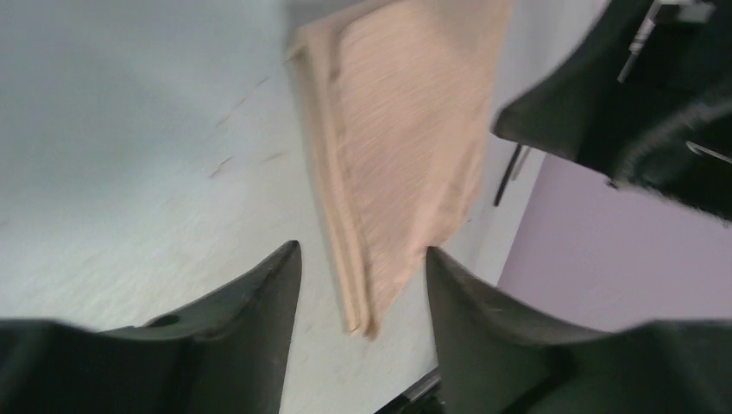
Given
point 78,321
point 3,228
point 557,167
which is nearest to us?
point 3,228

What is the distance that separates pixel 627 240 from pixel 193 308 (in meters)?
0.866

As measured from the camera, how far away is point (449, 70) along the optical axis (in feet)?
1.012

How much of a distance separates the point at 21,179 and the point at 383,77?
0.620 feet

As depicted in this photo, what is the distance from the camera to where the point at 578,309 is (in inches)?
30.49

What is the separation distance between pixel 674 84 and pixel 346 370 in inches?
12.30

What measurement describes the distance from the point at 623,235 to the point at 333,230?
28.99 inches

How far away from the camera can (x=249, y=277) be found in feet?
0.347

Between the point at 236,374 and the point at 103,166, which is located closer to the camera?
the point at 236,374

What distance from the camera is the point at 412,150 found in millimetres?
302

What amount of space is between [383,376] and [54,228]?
0.377 metres

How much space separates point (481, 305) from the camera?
8.5cm

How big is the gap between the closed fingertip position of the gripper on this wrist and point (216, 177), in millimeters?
75

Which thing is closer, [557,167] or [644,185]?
[644,185]

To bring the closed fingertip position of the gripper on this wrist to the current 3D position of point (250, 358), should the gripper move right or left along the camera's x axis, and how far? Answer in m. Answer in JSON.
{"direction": "left", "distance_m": 0.025}

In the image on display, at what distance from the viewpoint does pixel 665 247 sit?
2.322 feet

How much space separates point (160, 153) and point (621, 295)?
859 millimetres

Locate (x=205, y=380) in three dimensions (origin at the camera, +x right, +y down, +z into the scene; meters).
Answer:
(-0.027, 0.029, 0.061)

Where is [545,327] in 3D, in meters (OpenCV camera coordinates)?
(0.033, 0.022, 0.068)

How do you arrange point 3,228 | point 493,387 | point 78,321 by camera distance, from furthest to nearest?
point 78,321 → point 3,228 → point 493,387

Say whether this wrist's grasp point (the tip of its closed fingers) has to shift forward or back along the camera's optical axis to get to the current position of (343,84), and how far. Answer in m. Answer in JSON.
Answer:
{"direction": "forward", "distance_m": 0.062}

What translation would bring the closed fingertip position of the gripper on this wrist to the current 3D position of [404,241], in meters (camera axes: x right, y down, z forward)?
(0.036, 0.013, 0.196)

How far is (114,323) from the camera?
148 mm

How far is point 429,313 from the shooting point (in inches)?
19.03

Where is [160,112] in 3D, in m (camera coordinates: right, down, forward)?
(-0.077, -0.036, 0.137)

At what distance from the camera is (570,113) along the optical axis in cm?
19.6

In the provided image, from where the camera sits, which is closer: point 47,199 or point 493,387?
point 493,387
